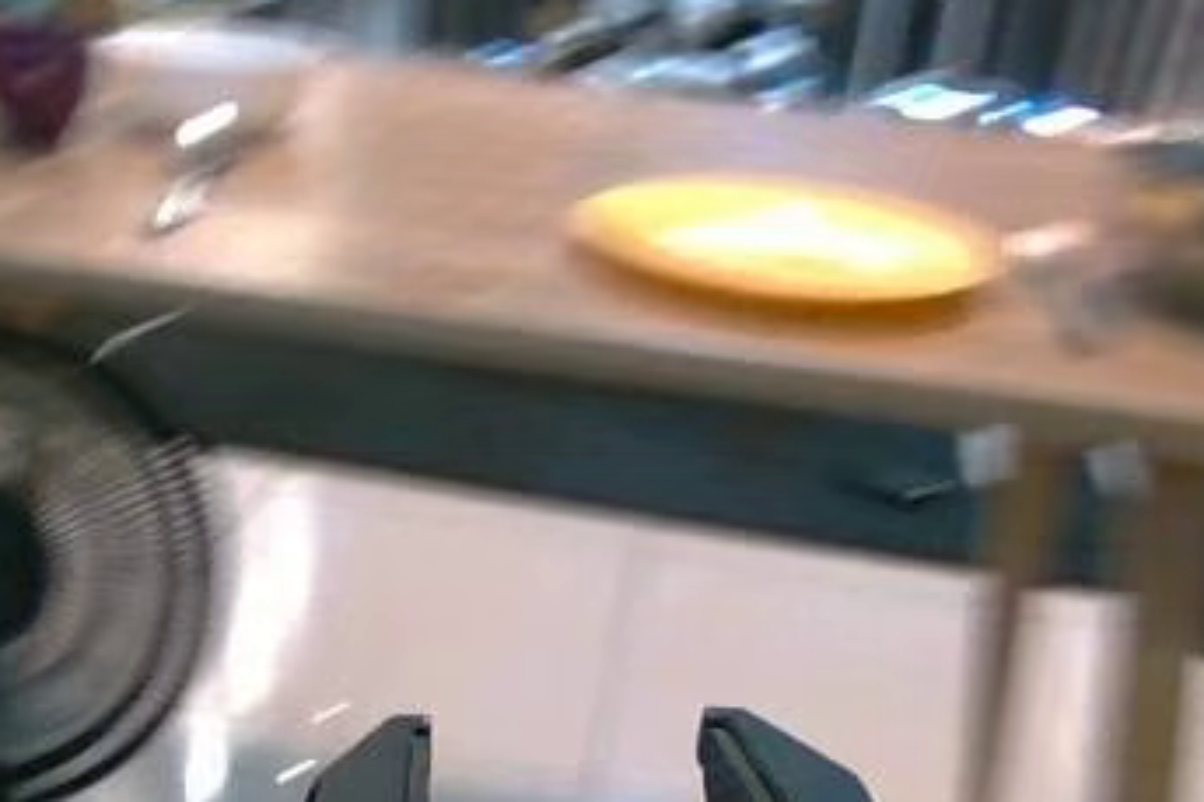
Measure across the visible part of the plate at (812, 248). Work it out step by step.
True size ≈ 20.6 cm
Edges: (576, 209), (991, 278)
Apparent size = √((991 − 576)² + (278 − 209)²) = 421 px
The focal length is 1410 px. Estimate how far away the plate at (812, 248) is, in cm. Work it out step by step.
Distance = focal length × true size ÷ apparent size = 1410 × 20.6 ÷ 421 = 69.0 cm
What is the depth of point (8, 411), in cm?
88.8
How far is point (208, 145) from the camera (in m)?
0.820
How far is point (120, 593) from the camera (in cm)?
91.1
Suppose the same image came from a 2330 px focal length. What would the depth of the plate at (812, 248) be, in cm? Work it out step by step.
Distance = focal length × true size ÷ apparent size = 2330 × 20.6 ÷ 421 = 114.0 cm
